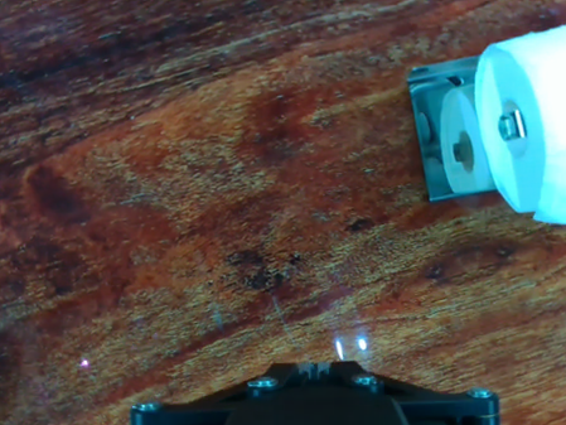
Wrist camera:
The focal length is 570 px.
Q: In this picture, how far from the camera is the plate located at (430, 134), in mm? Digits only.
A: 430
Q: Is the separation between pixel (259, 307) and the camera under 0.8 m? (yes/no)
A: yes
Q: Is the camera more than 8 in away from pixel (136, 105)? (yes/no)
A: yes
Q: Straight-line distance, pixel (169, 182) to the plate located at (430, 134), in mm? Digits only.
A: 203
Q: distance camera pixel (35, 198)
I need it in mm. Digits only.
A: 445
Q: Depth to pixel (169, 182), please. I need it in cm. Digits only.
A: 44.2
